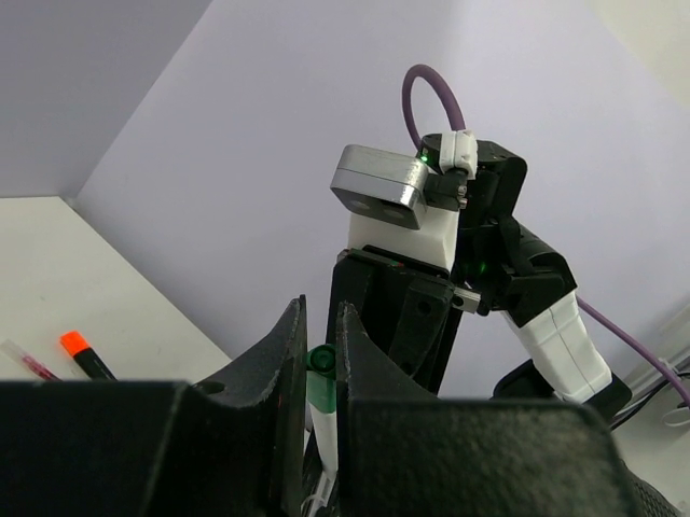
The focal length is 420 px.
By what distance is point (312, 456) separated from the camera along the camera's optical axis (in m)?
0.215

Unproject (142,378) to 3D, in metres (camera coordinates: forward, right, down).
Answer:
(0.618, -0.296, 0.173)

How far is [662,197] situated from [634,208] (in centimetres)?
4.7

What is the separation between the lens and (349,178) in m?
0.194

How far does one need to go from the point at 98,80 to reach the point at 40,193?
24.0 centimetres

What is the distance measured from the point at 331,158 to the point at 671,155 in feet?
1.876

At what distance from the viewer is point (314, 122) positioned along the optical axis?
2.466 feet

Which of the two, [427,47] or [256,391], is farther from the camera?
[427,47]

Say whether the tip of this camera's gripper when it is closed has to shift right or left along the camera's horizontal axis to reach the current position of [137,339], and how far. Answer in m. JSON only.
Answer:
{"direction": "left", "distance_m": 0.323}

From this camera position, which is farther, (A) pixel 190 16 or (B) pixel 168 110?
(B) pixel 168 110

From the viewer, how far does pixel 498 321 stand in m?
0.775

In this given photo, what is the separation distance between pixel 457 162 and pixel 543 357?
276 mm

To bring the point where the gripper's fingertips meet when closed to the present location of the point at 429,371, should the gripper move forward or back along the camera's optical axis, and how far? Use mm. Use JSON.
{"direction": "forward", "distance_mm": 83}

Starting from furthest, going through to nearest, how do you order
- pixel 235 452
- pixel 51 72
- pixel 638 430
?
1. pixel 638 430
2. pixel 51 72
3. pixel 235 452

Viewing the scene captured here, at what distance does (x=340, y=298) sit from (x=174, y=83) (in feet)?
2.363

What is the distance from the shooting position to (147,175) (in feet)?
2.662

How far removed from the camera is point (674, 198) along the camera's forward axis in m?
0.707

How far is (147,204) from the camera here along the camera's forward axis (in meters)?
0.821

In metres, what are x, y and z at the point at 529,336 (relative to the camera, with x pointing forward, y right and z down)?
(0.364, 0.162, 0.065)

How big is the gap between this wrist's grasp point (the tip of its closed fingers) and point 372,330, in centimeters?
9.3

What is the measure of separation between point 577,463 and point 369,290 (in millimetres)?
193

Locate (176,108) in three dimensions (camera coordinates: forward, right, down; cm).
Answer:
(78.2, -31.2, -28.6)

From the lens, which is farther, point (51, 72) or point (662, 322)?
point (662, 322)

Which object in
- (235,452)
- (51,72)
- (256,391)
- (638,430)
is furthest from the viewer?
(638,430)

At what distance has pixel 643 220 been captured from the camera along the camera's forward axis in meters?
0.719

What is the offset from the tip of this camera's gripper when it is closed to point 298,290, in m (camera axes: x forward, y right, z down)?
(0.658, -0.081, 0.038)

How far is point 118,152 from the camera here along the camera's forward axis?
0.812 metres
